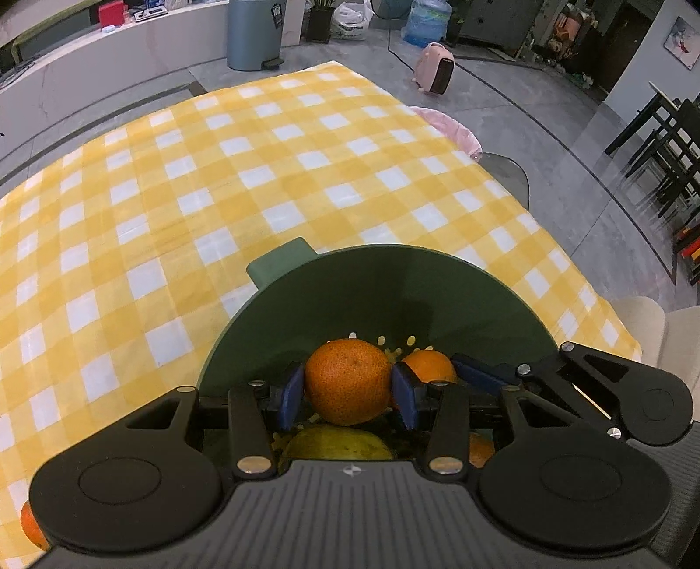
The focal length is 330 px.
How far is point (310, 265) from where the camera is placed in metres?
0.155

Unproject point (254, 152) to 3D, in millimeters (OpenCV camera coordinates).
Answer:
(-99, -141, 301)

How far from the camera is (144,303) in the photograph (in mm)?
207

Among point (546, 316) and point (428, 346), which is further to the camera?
point (546, 316)

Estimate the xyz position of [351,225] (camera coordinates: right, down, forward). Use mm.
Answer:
(0, -56, 277)

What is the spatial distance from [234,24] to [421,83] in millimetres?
898

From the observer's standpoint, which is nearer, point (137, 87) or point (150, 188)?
point (150, 188)

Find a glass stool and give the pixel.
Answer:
(502, 171)

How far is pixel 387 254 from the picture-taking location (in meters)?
0.172

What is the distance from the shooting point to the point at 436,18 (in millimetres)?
1514

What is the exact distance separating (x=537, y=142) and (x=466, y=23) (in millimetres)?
1327

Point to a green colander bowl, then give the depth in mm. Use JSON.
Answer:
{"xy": [393, 298], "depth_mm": 196}

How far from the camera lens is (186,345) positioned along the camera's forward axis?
0.659ft

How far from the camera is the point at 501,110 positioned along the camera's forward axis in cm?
143.7

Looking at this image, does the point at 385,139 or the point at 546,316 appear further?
the point at 385,139

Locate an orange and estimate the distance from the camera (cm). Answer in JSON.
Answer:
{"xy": [347, 381], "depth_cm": 14.4}

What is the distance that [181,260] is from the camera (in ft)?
0.754

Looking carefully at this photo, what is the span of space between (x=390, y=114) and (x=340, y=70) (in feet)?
0.478

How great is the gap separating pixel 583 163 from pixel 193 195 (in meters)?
2.015

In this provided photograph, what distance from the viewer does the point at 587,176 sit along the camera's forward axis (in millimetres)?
1357
